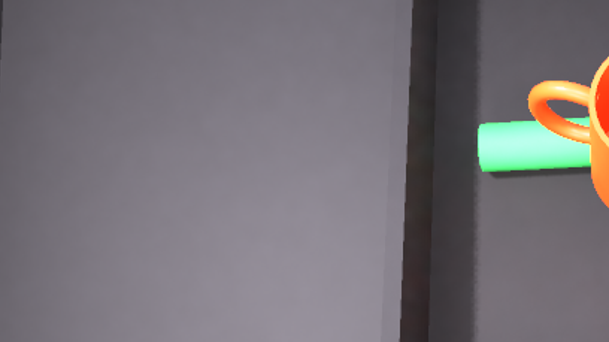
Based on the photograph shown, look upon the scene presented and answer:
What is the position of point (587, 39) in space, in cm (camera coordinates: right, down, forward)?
(18.5, -8.6, 73.2)

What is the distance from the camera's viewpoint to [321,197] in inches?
29.65

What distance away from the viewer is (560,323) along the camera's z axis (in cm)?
67.0

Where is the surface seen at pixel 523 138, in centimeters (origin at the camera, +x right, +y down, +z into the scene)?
(13.3, -2.0, 68.8)

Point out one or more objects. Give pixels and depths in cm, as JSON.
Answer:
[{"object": "cylinder", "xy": [529, 147], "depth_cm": 68.6}]

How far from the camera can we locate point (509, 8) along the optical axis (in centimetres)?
75.8

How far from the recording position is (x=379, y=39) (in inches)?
30.85

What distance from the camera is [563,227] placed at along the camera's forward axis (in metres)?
0.691

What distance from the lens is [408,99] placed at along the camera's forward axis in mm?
675

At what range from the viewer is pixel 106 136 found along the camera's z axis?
82.3 cm

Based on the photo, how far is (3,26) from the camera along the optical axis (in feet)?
2.912
